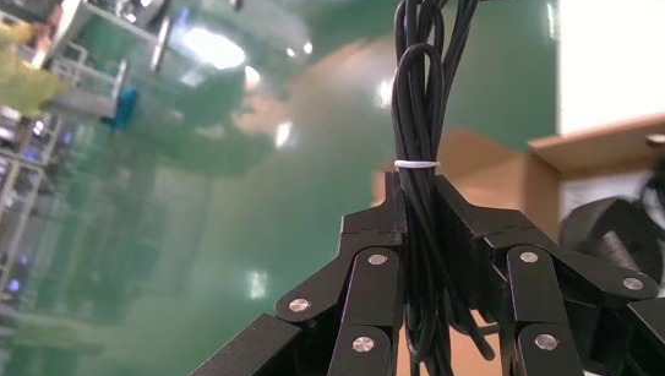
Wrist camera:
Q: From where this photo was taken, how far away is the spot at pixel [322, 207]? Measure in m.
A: About 2.083m.
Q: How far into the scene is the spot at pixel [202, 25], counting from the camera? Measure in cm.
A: About 396.0cm.
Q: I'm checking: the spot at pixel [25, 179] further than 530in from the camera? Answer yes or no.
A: No.
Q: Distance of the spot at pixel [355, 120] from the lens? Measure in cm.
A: About 211.3cm.
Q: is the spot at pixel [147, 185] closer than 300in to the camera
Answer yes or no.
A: Yes.
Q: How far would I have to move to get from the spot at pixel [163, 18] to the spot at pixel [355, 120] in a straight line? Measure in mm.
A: About 3373mm.
